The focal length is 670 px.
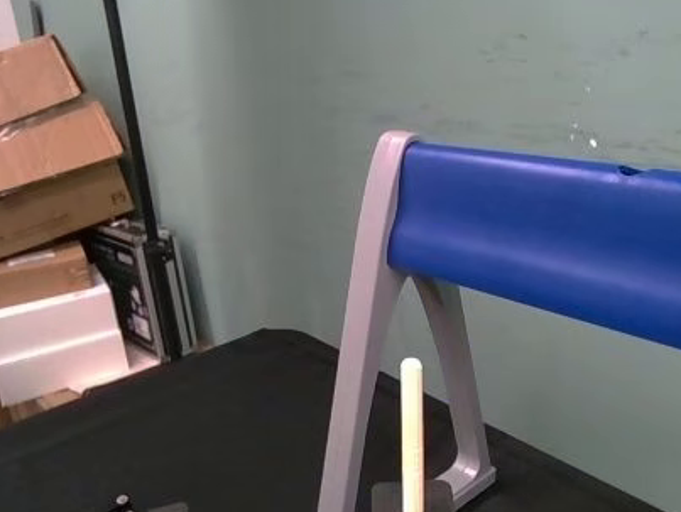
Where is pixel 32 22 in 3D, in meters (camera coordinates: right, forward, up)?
(-0.967, 2.134, 0.736)

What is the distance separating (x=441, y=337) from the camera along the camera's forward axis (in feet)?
1.443

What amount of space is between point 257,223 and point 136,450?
0.800 meters

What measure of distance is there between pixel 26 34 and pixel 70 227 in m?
0.898

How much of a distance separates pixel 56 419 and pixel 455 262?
0.469 metres

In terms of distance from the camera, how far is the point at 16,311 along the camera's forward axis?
1559mm

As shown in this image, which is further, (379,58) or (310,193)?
(310,193)

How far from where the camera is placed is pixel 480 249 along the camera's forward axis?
328 mm

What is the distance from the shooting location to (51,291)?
1621mm

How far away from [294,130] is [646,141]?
634 mm

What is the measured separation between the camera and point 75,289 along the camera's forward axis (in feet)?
5.379

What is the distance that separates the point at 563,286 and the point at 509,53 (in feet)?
1.817

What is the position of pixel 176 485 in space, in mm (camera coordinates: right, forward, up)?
(-130, 531, -182)

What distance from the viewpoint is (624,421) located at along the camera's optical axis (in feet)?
2.529

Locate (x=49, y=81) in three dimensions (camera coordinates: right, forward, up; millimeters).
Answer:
(-691, 1614, 415)

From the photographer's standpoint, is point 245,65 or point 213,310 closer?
point 245,65

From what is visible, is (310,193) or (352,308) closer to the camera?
(352,308)

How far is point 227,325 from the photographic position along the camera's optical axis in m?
1.594

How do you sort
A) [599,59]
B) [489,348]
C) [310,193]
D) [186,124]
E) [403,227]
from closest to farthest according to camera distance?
[403,227] < [599,59] < [489,348] < [310,193] < [186,124]

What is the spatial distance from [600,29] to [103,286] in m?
1.318

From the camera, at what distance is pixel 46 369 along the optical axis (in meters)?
1.614

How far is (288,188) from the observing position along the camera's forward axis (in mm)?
1228

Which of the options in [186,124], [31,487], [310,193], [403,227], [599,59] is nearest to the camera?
[403,227]
